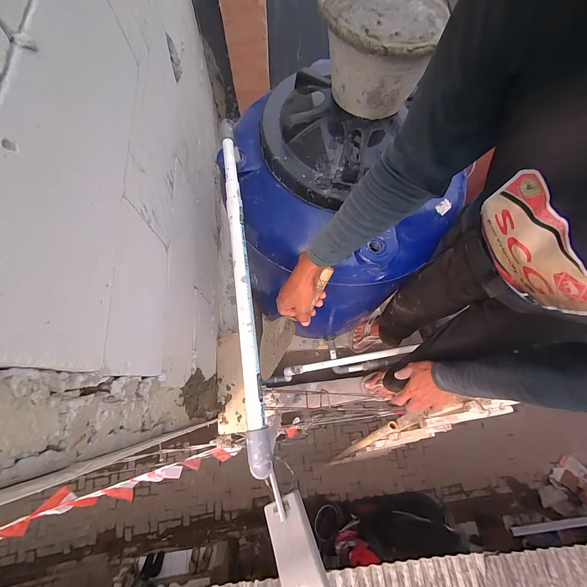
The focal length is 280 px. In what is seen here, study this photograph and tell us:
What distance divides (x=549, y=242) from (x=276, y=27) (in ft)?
4.700

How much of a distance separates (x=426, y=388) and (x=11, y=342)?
666 mm

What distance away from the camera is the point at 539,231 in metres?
0.244

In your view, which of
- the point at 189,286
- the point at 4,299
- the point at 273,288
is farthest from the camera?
the point at 273,288

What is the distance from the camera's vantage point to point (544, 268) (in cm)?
25.7

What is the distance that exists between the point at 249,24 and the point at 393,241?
1111mm

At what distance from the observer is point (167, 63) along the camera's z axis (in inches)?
31.24

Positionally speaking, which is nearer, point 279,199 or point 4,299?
point 4,299

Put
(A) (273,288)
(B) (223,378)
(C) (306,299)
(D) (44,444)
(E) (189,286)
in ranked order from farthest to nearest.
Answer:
(A) (273,288) → (B) (223,378) → (E) (189,286) → (C) (306,299) → (D) (44,444)

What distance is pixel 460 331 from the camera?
605 mm

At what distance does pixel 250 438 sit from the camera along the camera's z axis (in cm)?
39.5

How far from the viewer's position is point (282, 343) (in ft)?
2.154

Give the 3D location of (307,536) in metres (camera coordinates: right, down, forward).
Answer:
(0.047, 0.821, 0.946)

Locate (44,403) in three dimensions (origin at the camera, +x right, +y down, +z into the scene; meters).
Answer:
(-0.271, 0.119, 0.304)

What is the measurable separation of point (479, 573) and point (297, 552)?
1.376 m

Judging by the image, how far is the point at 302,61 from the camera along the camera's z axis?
52.69 inches

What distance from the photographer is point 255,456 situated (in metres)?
0.387

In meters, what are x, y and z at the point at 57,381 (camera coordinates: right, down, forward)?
(-0.278, 0.104, 0.328)

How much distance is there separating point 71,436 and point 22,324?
16.1 cm

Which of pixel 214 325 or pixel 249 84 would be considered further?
pixel 249 84

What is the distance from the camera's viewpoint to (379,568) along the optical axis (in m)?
1.565

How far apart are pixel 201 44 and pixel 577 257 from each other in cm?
153.1
